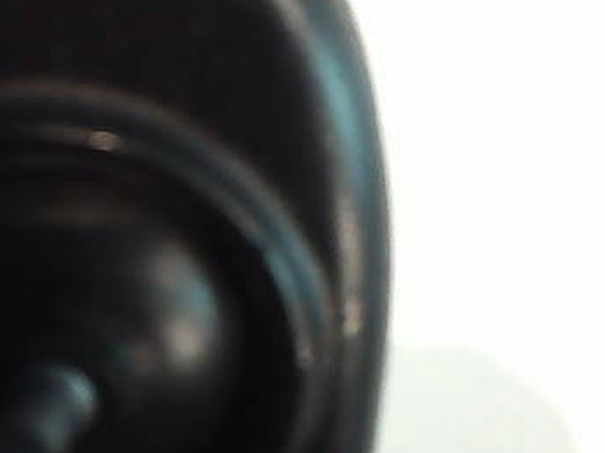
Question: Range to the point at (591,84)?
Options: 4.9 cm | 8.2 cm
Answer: 8.2 cm

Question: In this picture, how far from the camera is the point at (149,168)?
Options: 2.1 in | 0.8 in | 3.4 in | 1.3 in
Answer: 2.1 in

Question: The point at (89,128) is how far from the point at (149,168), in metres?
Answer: 0.005 m

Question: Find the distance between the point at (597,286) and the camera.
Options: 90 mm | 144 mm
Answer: 90 mm

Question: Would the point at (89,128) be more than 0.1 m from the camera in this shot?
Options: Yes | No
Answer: No

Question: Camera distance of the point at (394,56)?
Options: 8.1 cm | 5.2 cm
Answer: 8.1 cm

